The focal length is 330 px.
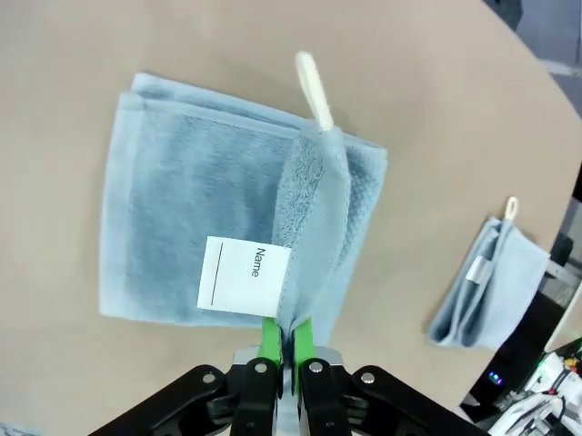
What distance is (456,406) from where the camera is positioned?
54.6 centimetres

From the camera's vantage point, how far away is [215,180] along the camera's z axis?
0.727 feet

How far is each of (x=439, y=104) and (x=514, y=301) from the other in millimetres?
309

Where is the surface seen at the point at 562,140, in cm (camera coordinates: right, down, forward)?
(38.3, -12.0, 34.2)

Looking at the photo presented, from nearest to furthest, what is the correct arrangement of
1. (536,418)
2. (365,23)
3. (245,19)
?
1. (245,19)
2. (365,23)
3. (536,418)

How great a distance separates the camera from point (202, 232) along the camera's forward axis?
0.762 feet

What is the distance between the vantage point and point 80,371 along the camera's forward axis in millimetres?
246

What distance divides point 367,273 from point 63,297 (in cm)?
26.9

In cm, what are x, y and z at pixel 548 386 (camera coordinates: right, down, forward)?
(111.6, 70.3, 98.5)

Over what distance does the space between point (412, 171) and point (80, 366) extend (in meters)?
0.35

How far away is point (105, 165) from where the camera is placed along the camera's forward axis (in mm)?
193

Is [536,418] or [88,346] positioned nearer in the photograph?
[88,346]

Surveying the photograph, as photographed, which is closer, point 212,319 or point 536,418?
point 212,319

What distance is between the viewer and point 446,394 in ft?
1.62

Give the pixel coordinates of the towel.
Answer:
[236, 235]

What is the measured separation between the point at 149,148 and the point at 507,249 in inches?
15.15

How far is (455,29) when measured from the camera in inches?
9.12

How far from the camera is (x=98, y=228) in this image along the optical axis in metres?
0.21

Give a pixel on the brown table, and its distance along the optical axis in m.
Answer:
(73,73), 0.163 m
